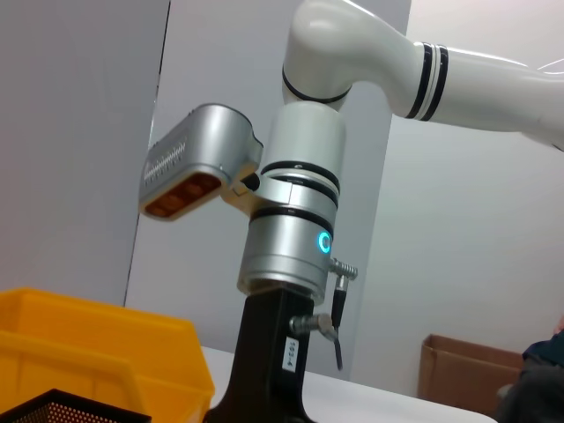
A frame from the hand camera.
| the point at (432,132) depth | 2.552 meters |
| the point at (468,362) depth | 2.308 meters |
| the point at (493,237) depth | 2.516 meters |
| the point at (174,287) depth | 0.923 meters |
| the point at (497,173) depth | 2.509 meters |
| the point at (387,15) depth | 0.892 meters |
